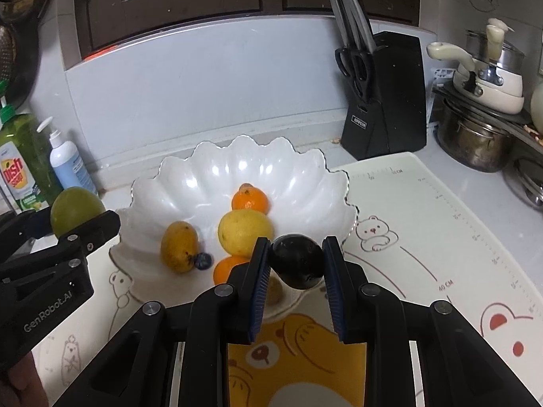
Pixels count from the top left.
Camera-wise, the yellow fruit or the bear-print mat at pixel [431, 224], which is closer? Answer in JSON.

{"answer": "yellow fruit"}

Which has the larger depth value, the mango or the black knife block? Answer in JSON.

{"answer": "black knife block"}

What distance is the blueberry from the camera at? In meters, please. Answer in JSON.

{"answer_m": 0.247}

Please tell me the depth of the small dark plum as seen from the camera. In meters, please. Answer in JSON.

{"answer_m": 0.105}

